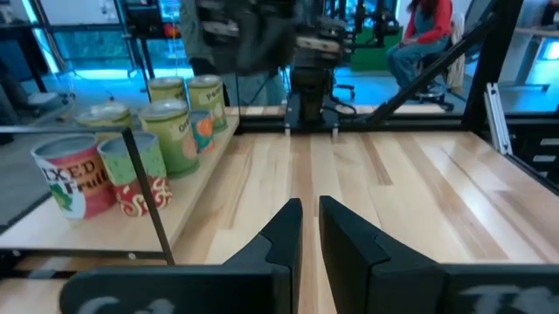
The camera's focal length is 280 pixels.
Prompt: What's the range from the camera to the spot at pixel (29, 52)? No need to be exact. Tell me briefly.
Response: About 3.3 m from the camera.

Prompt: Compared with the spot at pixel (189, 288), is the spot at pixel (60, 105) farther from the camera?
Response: yes

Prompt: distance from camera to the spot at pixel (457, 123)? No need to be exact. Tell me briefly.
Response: Looks like 0.6 m.

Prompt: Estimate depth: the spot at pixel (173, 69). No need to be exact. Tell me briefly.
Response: 3.5 m.

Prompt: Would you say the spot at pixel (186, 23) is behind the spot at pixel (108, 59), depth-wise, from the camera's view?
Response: no

